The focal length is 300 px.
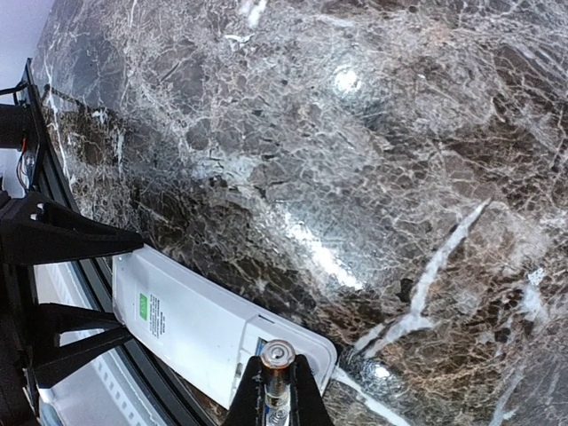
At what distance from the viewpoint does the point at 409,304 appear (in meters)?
0.095

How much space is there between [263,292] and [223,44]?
11.9 cm

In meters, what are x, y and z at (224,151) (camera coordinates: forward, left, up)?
(0.134, 0.023, 0.028)

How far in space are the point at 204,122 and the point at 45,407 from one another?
0.806 meters

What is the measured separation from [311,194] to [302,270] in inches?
1.16

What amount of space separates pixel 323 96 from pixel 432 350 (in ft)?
0.333

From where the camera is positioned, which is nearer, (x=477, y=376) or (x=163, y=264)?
(x=477, y=376)

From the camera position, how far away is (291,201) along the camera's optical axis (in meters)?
0.118

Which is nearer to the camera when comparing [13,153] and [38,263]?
[38,263]

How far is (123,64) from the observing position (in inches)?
7.18

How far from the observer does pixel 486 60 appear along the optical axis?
7.6 centimetres

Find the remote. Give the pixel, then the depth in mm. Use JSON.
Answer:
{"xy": [192, 324], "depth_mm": 128}

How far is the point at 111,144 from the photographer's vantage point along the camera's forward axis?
0.190m

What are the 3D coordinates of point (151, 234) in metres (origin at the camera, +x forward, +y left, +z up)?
(0.167, 0.072, -0.012)

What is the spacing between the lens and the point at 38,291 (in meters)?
0.328

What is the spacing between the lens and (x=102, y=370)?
226 millimetres

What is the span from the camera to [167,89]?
0.155 metres

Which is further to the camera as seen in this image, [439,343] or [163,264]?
[163,264]
